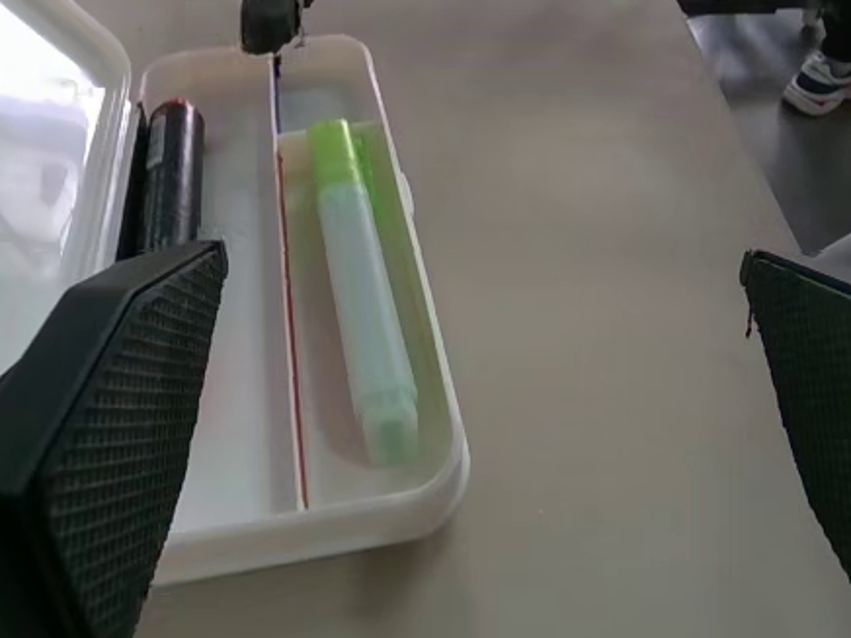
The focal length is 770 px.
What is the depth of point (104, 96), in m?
0.257
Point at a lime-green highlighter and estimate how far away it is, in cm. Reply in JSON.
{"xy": [377, 358], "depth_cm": 21.0}
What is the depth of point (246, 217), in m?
0.258
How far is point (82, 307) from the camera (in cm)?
7.4
